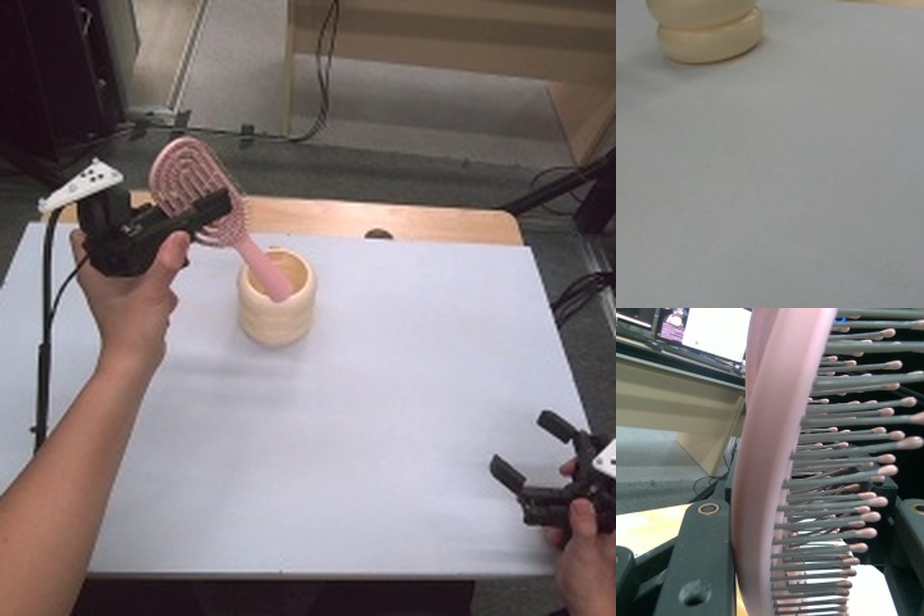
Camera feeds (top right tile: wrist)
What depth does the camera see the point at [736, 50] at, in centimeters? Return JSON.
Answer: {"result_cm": 38.1}
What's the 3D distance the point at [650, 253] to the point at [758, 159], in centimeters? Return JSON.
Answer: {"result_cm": 8.3}
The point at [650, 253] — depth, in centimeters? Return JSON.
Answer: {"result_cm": 20.3}
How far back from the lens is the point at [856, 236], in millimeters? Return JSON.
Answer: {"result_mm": 193}
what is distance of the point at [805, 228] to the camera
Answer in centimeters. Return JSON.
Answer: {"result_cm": 20.3}
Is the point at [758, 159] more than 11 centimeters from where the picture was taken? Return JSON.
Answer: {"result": true}
